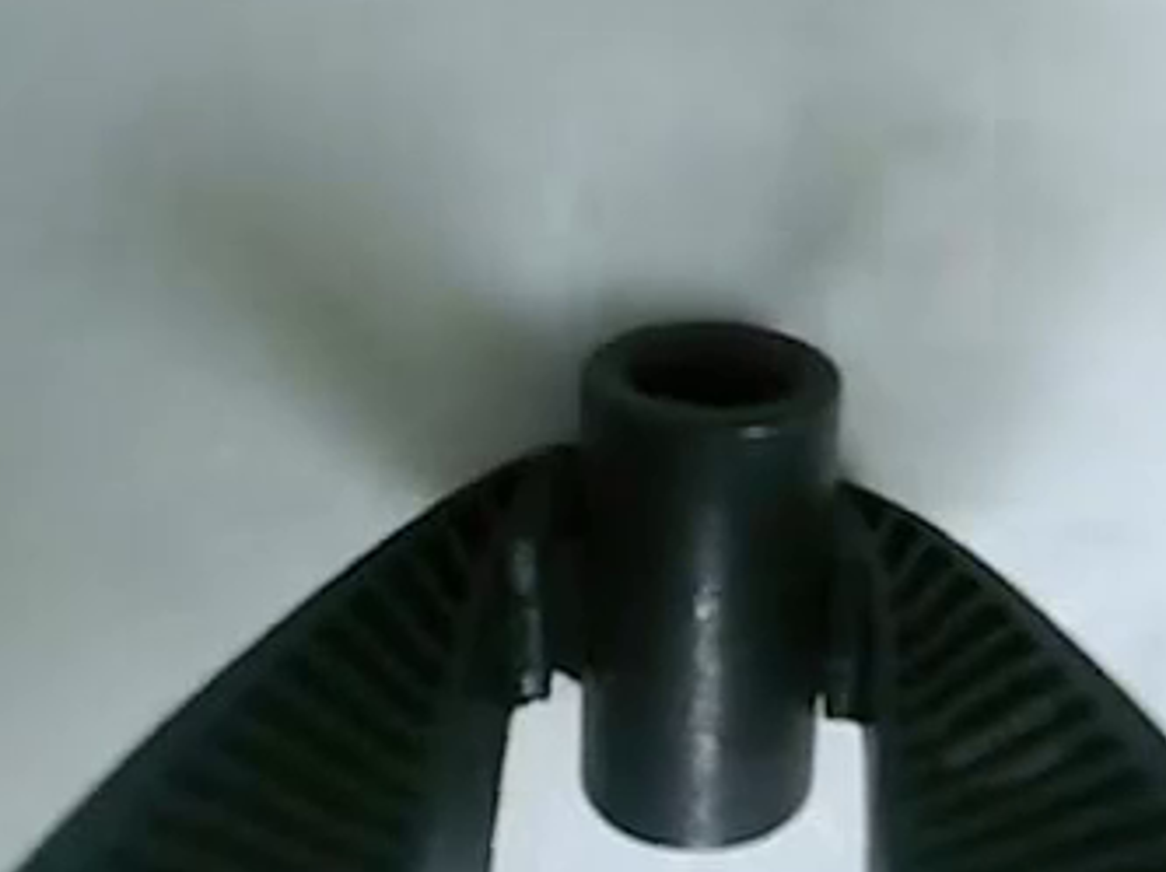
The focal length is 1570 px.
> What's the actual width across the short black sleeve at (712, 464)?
about 0.7 in
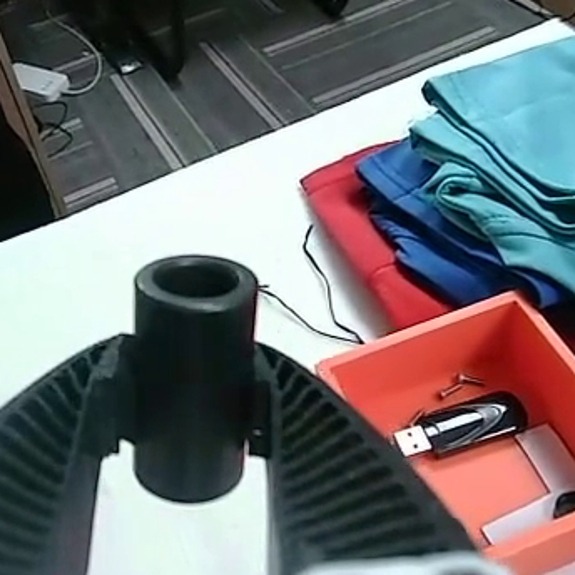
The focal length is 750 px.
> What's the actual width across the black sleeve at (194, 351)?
about 0.8 in
